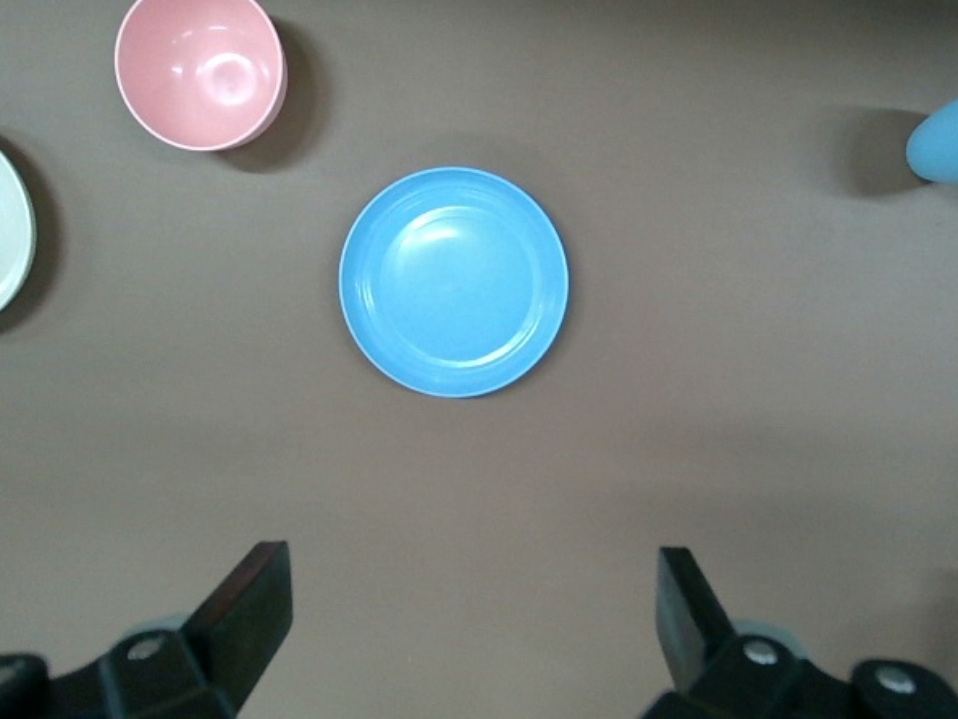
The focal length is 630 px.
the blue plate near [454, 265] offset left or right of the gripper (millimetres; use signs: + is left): 44
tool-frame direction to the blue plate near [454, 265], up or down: up
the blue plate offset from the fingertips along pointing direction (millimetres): 406
